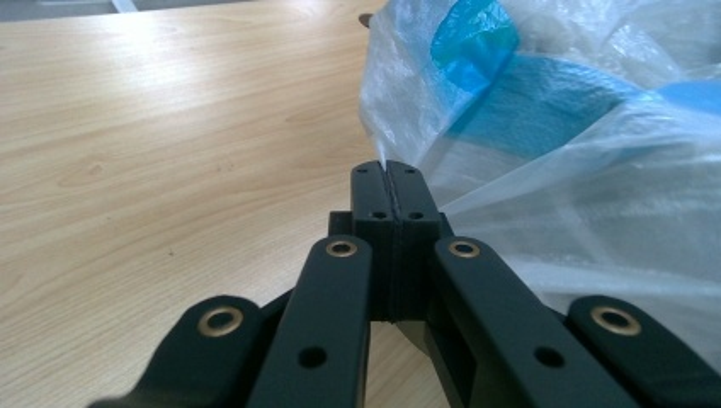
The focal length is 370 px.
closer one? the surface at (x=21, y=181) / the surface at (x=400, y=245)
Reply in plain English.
Of the surface at (x=21, y=181) and the surface at (x=400, y=245), the one in front from the camera's view is the surface at (x=400, y=245).
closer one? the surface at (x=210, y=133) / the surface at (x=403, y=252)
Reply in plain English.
Of the surface at (x=210, y=133) and the surface at (x=403, y=252), the one in front from the camera's view is the surface at (x=403, y=252).
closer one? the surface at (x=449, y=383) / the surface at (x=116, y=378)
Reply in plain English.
Of the surface at (x=449, y=383) and the surface at (x=116, y=378), the one in front from the camera's view is the surface at (x=449, y=383).
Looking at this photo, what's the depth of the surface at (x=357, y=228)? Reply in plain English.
The camera sees the surface at (x=357, y=228) at a depth of 3.4 in.
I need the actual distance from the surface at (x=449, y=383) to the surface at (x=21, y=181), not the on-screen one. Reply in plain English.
The surface at (x=449, y=383) and the surface at (x=21, y=181) are 11.9 in apart.
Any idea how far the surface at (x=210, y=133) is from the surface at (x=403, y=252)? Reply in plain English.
The surface at (x=403, y=252) lies at a distance from the surface at (x=210, y=133) of about 10.7 in.
